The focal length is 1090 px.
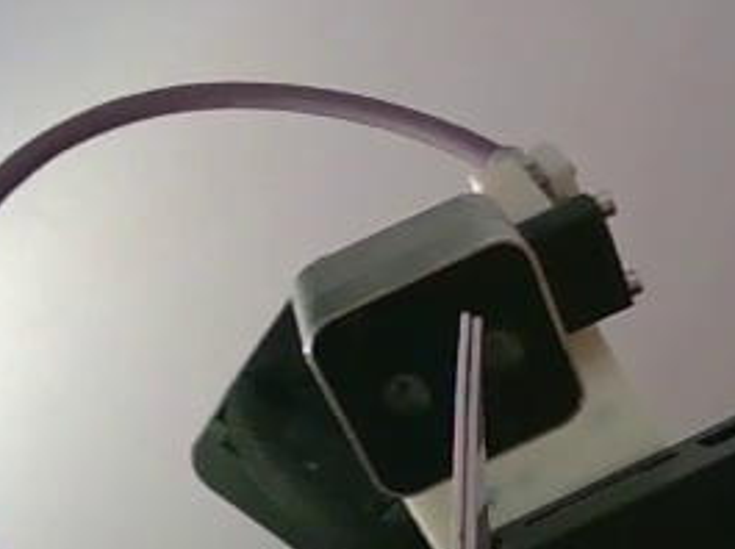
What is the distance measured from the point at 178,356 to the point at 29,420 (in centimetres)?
11.5

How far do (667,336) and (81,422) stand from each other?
1.287ft

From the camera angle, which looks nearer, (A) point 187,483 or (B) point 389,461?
(B) point 389,461

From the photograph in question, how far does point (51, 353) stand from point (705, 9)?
477 millimetres

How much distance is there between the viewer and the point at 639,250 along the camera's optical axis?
0.686 meters

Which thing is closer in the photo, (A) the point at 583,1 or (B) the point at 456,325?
(B) the point at 456,325

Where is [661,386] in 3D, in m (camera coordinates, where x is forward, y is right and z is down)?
(0.699, 0.193, 0.074)

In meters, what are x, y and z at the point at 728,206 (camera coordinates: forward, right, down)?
(0.674, 0.229, -0.043)

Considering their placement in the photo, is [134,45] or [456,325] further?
[134,45]

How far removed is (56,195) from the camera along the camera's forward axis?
0.718m

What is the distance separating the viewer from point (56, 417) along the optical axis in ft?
2.443

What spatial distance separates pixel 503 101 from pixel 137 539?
15.09 inches

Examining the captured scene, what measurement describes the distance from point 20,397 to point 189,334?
0.414 feet

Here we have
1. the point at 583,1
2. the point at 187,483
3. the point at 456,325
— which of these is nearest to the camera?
the point at 456,325

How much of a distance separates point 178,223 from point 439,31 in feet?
0.676

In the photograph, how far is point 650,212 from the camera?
2.235 feet

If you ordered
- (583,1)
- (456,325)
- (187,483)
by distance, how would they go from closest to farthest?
(456,325)
(583,1)
(187,483)

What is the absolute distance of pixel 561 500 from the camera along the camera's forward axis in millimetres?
203

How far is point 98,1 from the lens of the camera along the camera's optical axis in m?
0.701

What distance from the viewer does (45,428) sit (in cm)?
74.7

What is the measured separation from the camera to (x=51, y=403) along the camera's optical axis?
0.744 meters

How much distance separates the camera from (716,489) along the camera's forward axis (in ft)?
0.618

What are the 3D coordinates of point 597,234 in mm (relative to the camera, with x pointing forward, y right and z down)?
(190, 41, -7)
